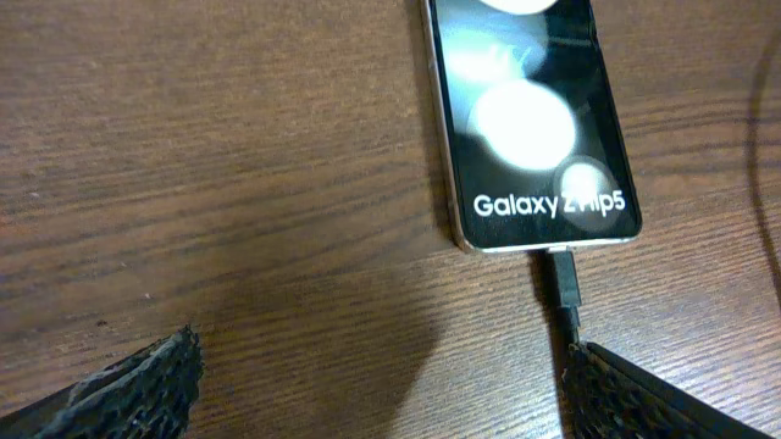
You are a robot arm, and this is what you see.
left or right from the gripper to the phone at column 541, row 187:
right
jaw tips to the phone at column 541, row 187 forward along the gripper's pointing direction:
6 centimetres
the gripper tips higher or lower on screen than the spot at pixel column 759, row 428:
higher
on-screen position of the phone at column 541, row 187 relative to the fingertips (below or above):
above
